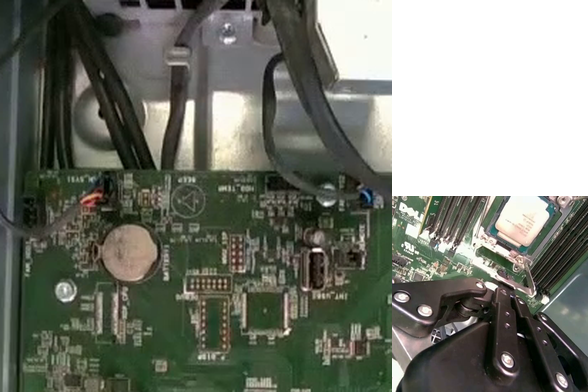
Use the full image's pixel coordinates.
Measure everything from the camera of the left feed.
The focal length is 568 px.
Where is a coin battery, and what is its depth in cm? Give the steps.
Location: (130, 256)
Edges: (126, 226), (133, 283)
Size in pixels = √((133 − 126)² + (283 − 226)²) = 57 px
True size ≈ 2.0 cm
Distance from the camera = focal length × true size ÷ size in pixels = 568 × 2.0 ÷ 57 = 19.9 cm
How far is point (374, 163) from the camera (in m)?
0.22
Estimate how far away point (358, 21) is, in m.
0.13
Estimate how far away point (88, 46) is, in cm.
21.5
